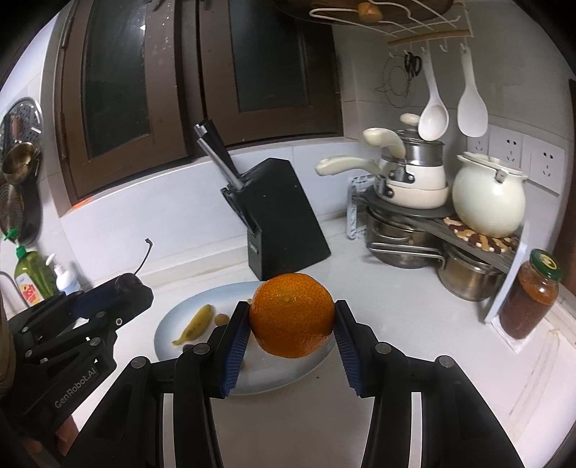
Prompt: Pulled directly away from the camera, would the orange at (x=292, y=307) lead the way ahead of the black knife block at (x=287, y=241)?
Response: No

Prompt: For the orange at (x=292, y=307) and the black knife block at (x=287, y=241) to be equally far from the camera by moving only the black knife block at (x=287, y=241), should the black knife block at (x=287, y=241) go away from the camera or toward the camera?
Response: Toward the camera

